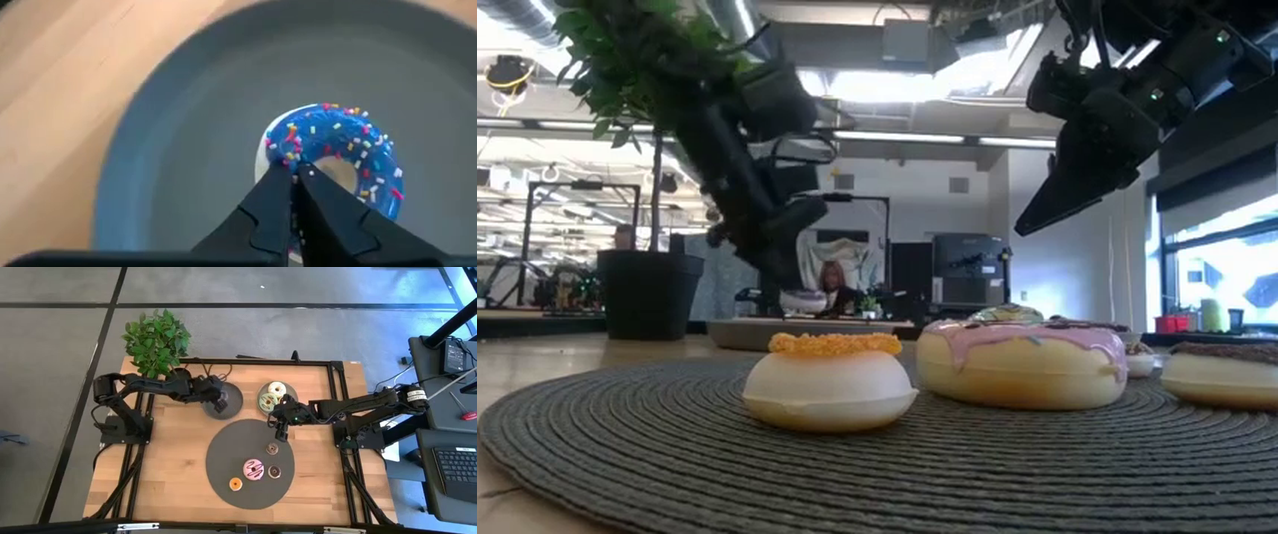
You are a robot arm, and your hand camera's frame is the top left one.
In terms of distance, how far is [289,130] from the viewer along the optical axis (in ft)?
0.379

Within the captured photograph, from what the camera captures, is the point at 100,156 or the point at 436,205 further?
the point at 100,156

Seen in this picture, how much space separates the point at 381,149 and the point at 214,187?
75mm

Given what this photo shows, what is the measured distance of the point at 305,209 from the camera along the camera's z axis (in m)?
0.080

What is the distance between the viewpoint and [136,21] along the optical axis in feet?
0.629

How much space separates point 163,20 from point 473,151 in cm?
16.2

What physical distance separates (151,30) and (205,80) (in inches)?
1.76

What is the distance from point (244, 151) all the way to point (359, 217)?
96 mm

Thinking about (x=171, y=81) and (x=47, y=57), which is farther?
(x=47, y=57)

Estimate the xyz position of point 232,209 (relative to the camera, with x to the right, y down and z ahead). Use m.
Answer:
(-0.003, 0.032, 0.158)

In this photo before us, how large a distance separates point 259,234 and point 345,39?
0.448ft

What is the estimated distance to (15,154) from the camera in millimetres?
177

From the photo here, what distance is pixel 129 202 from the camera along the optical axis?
0.155 metres

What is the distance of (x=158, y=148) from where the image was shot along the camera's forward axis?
6.44 inches

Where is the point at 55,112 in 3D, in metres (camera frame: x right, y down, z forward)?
(-0.090, -0.010, 0.181)

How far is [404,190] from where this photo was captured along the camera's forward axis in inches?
6.11

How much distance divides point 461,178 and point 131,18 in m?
0.177

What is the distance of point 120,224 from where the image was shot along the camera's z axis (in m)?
0.151

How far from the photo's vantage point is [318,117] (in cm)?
11.7

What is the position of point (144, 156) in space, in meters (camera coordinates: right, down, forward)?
(-0.041, 0.010, 0.161)

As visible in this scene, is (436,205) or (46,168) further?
(46,168)
